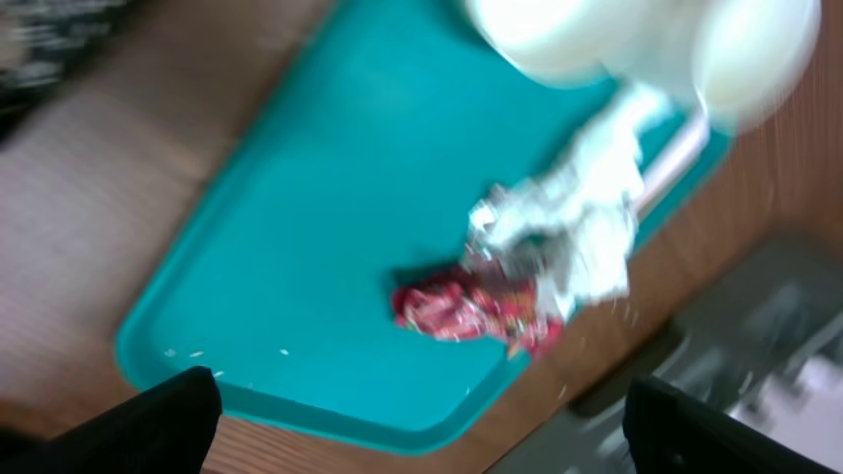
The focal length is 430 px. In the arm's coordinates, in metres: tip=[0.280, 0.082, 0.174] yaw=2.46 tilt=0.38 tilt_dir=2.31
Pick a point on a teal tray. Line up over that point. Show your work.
Teal tray: pixel (402, 123)
Going straight down, the gripper lands at: (305, 150)
Offset right in the picture ≈ 0.057 m
Offset up in the picture ≈ 0.011 m
Picture right, in the arm's axes = (cos(yaw), sin(yaw)) = (cos(2.46), sin(2.46)) = (-0.777, 0.630)
Picture up, in the arm's axes = (-sin(yaw), cos(yaw)) = (-0.630, -0.777)
Move = offset right · picture right + offset up · picture up = 0.057 · (-0.777, 0.630) + 0.011 · (-0.630, -0.777) = (-0.051, 0.027) m
Goal = tip + move = (0.280, 0.082) + (-0.051, 0.027) = (0.229, 0.109) m
Length of the move = √((-0.051)² + 0.027²) = 0.058 m
Lined up before the move (within 0.02 m)? 0.058 ≥ 0.02, so no
